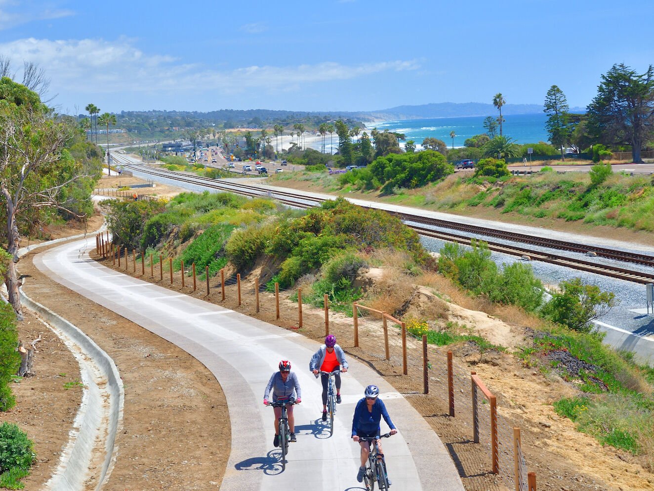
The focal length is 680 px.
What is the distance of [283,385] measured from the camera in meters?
9.51

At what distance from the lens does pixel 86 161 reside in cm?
4994

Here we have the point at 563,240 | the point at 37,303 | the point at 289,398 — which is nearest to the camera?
the point at 289,398

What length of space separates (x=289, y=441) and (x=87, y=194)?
143 feet

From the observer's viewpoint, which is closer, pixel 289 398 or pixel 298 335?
pixel 289 398

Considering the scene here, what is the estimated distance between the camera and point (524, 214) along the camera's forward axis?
44.4 metres

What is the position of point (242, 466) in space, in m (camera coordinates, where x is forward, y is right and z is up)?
(9.31, -1.15, -3.02)

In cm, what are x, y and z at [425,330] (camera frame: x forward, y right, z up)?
(1640, 236, -204)

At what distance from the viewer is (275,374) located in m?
9.58

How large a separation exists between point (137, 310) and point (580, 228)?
26270 mm

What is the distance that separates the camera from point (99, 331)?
64.4 feet

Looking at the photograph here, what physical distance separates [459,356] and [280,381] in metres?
6.49

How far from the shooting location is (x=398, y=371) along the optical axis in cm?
1387

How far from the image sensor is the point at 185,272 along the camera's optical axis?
31.7m

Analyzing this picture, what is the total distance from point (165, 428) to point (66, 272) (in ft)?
87.2

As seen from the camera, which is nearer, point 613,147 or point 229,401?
point 229,401

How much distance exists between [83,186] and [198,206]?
26.2 feet

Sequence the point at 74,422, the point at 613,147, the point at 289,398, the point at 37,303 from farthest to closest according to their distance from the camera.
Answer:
the point at 613,147, the point at 37,303, the point at 74,422, the point at 289,398

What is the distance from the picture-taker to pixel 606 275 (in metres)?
24.9

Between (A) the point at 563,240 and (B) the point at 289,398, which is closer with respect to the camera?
(B) the point at 289,398

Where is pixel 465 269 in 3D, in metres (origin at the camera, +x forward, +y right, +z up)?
(22.30, 4.50, -0.79)

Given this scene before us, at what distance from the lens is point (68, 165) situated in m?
32.0

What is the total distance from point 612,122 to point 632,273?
54.1 meters
